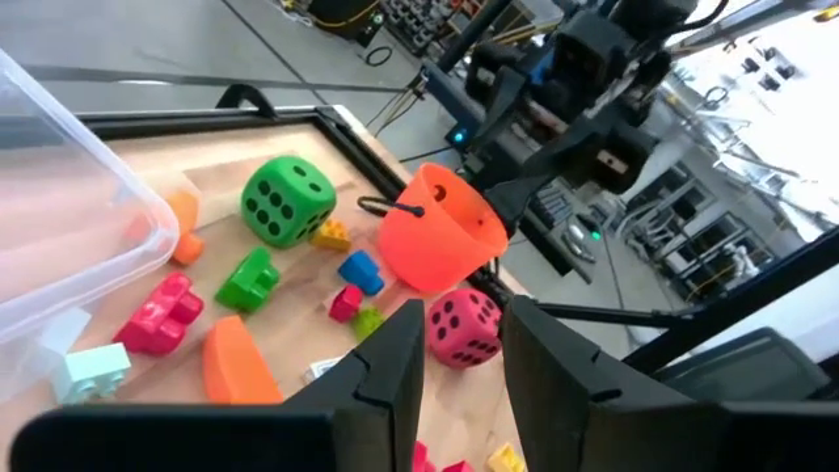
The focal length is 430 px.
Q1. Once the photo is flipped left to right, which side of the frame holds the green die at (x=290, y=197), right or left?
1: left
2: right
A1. 2: right

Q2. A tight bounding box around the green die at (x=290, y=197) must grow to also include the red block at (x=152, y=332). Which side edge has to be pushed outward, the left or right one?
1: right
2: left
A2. 2: left

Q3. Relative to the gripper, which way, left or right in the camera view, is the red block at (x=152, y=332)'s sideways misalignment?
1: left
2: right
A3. 1: left

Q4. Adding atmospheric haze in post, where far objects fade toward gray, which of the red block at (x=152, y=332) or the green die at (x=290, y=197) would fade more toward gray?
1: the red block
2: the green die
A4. 2: the green die

